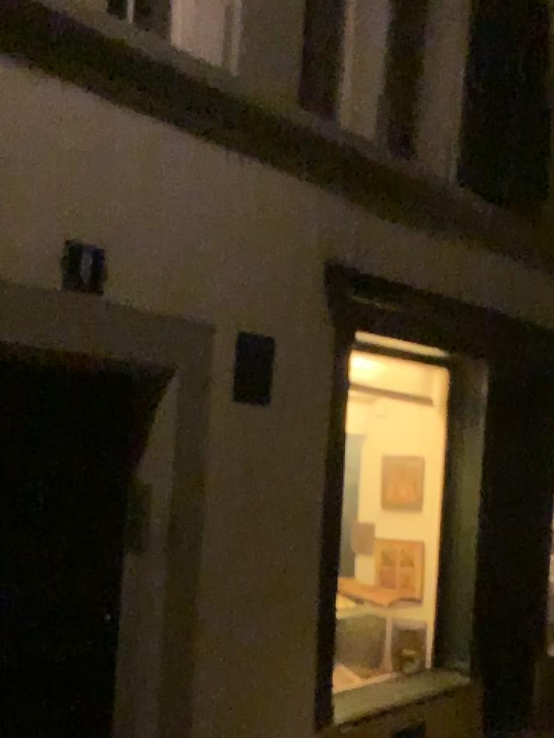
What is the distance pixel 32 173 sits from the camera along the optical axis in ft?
13.5

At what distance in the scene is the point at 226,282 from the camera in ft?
16.3

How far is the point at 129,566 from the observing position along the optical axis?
480cm

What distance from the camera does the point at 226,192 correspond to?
196 inches

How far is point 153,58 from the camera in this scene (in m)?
4.56

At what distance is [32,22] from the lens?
4036 mm
